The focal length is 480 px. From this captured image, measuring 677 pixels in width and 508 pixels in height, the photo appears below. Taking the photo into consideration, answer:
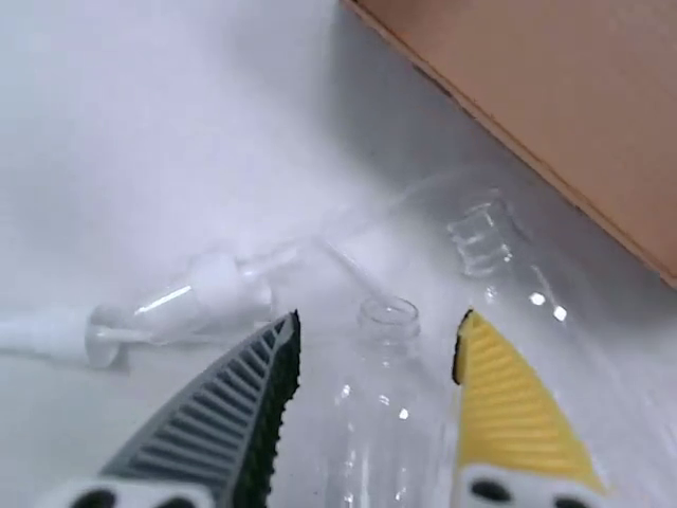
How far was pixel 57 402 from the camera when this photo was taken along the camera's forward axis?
0.21 metres

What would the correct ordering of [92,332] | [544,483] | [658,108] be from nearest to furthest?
1. [544,483]
2. [658,108]
3. [92,332]

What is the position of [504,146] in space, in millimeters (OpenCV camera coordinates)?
(50, -34, 146)

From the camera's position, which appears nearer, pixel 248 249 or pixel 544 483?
pixel 544 483

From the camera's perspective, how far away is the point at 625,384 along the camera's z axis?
169 mm

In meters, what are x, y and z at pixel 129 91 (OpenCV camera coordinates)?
(-0.069, -0.055, 0.159)

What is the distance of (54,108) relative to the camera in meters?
0.17

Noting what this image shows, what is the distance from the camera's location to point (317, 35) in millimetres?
144

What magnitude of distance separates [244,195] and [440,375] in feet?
0.31

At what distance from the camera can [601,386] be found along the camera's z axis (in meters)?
0.17

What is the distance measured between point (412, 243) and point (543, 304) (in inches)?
1.92

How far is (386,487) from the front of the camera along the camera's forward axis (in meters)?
0.20

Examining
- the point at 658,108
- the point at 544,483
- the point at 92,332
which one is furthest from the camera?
the point at 92,332

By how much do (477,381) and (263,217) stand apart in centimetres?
9.3

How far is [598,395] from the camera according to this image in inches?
6.73

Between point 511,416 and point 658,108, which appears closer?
point 511,416

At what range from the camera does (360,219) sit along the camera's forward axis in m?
0.16

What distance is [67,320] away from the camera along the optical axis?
0.19 m

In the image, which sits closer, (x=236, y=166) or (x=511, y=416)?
(x=511, y=416)

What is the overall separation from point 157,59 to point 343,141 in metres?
0.07

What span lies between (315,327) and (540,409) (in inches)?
3.80

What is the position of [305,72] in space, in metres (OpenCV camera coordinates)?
(-0.010, -0.057, 0.148)

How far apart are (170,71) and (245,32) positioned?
0.093 feet
